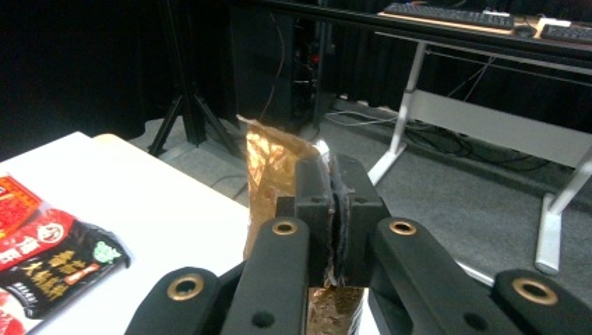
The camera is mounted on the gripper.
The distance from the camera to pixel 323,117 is 1.90 metres.
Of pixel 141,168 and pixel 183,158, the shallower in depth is pixel 141,168.
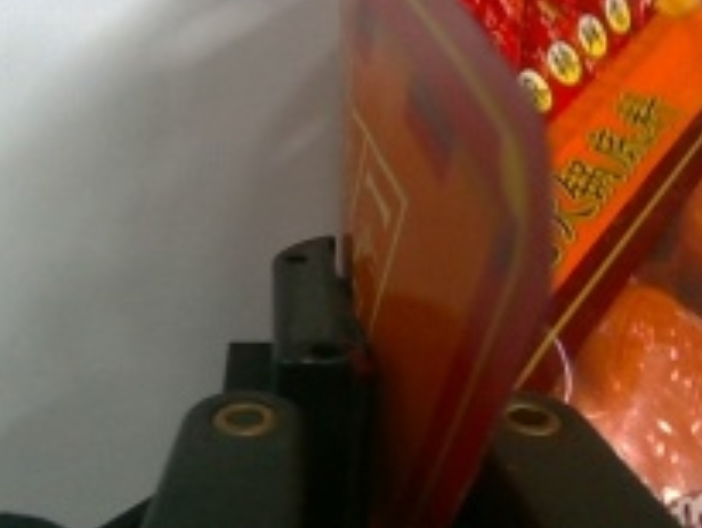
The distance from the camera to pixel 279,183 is 0.13 metres.
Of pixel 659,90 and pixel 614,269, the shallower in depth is pixel 614,269.
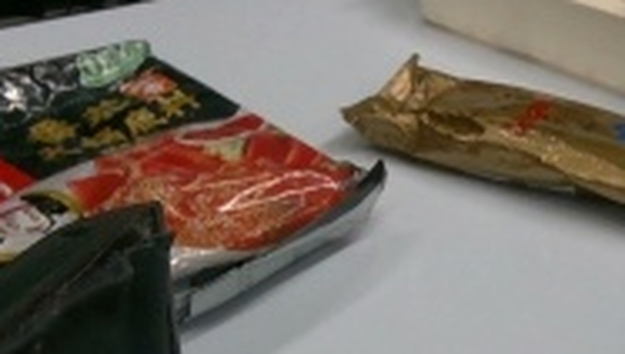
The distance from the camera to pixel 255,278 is 0.27 metres.
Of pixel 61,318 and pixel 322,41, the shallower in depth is pixel 61,318.
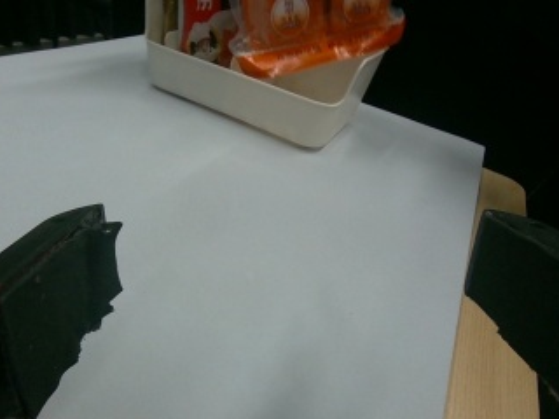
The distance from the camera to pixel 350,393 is 0.18 metres.
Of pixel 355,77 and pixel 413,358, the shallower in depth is pixel 413,358.
